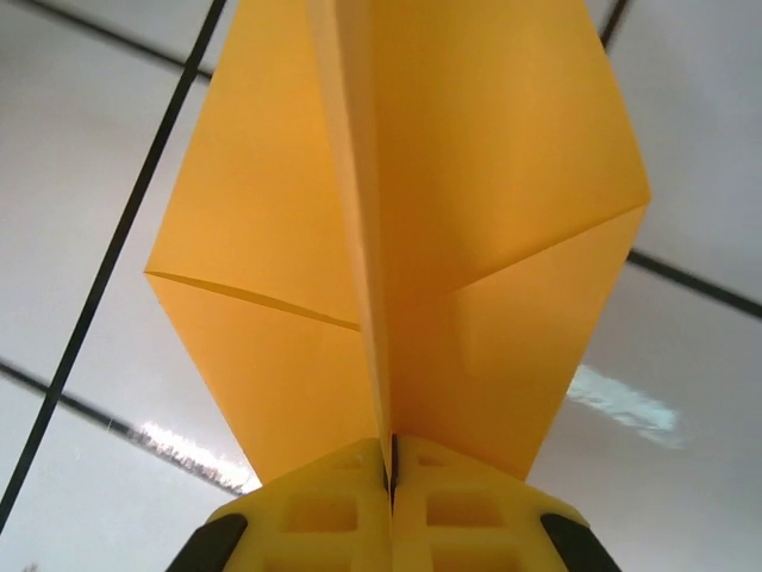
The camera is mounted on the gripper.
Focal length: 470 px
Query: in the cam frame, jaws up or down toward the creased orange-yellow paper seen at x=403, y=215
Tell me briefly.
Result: Looks like up.
